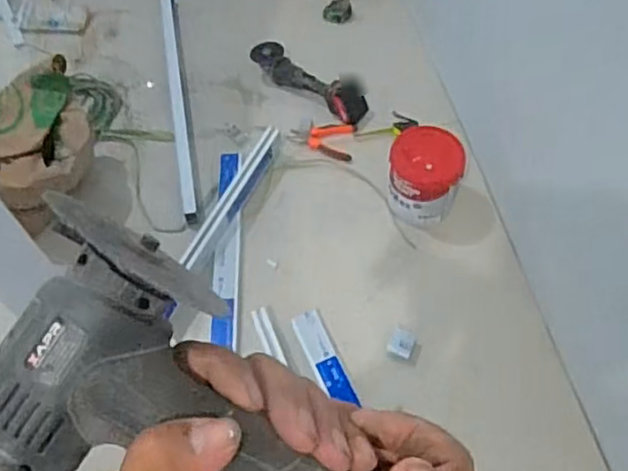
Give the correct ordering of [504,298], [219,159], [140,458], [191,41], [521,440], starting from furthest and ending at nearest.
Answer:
[191,41] > [219,159] > [504,298] > [521,440] > [140,458]

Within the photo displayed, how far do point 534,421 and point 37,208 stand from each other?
4.243 feet

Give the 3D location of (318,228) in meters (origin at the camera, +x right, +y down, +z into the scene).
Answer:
(0.012, -0.017, 1.626)

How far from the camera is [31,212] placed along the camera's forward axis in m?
1.587

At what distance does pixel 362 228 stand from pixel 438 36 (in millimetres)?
655

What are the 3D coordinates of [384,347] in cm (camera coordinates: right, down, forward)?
(16.7, 26.6, 151.4)

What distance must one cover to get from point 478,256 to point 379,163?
0.364 m

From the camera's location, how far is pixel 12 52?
1996mm

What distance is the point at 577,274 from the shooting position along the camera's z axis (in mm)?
1385

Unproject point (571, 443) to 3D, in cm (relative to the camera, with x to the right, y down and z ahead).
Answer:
(53.5, 43.3, 132.3)

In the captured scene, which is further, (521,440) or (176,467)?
(521,440)

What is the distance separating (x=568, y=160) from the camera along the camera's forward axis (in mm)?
1401

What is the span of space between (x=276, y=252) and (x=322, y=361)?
0.318 meters

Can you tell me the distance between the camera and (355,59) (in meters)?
2.005

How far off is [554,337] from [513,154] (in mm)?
451

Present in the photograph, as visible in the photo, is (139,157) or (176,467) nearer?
(176,467)

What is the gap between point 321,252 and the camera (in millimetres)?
1602

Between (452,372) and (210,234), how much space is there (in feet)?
2.223

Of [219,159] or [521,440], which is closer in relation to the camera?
[521,440]

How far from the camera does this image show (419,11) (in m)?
1.909

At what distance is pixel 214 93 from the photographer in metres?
1.900

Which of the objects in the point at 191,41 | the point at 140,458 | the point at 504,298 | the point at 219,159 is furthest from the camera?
the point at 191,41

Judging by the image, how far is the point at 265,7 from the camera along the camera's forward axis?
208.8cm
